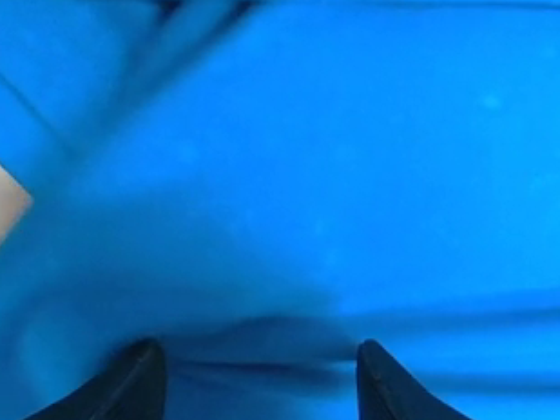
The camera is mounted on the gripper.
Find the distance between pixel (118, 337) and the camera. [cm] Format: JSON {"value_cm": 14.6}
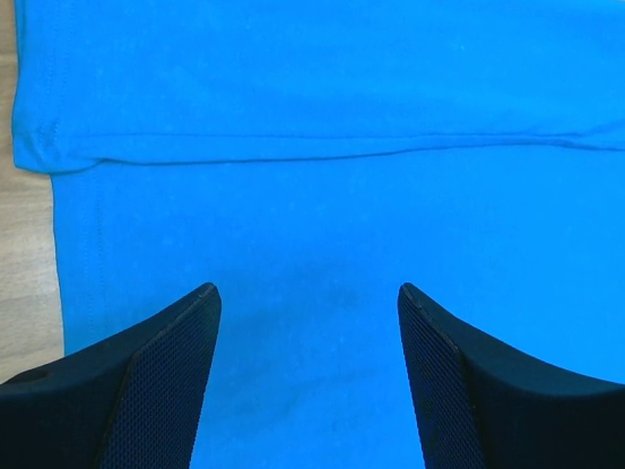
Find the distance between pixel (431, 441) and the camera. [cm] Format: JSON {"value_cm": 10.4}
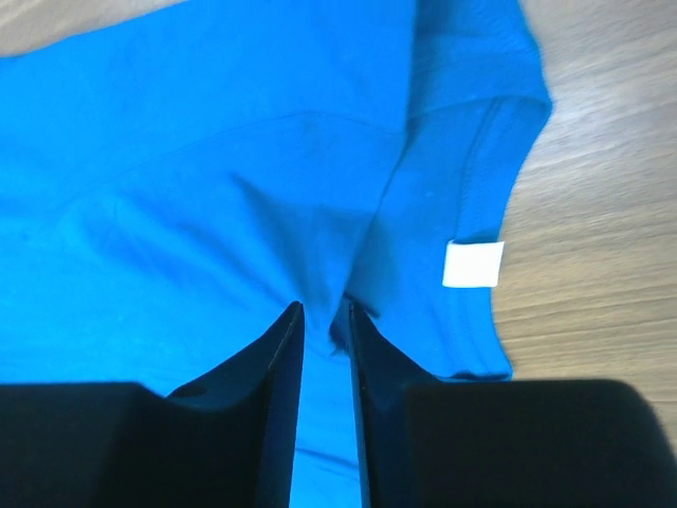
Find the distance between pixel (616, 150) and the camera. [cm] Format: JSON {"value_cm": 16.2}
